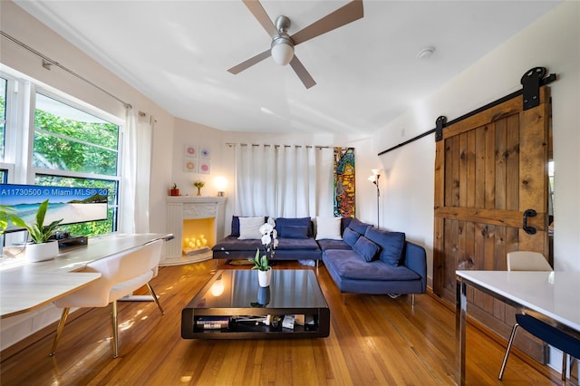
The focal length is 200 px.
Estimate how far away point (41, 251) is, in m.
1.445
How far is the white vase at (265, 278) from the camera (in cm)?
184.8
